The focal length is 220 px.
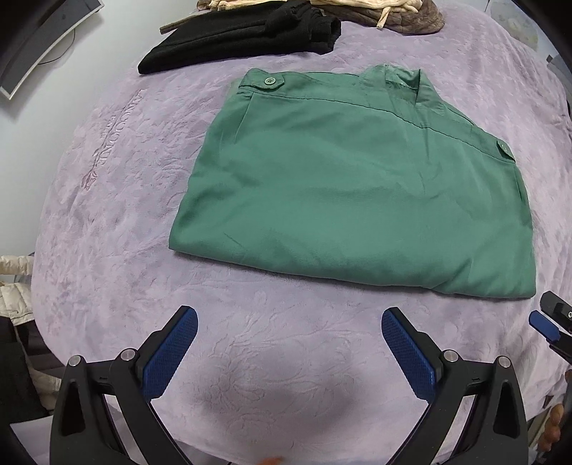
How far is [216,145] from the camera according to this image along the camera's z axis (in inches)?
9.90

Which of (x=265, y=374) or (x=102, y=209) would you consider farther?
(x=102, y=209)

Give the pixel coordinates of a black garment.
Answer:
[243, 32]

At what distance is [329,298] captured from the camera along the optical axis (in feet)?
0.71

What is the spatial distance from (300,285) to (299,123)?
0.656ft

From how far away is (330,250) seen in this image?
214 millimetres

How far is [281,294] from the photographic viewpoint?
0.22 meters

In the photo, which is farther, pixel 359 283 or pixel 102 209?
pixel 102 209

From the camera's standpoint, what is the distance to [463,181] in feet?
0.75

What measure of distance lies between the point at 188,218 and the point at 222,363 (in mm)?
160

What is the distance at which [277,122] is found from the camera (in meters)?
0.26

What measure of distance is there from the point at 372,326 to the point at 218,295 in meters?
0.17

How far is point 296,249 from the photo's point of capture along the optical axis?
222 millimetres

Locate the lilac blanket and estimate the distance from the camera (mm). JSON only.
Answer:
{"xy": [118, 200], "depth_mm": 266}

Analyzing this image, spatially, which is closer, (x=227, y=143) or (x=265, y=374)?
(x=265, y=374)

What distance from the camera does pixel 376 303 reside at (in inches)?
8.33

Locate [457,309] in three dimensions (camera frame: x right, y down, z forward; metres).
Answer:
(0.212, 0.083, 0.207)

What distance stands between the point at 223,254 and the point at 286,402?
17.7cm

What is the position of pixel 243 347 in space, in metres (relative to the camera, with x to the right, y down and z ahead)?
(-0.044, 0.107, 0.206)
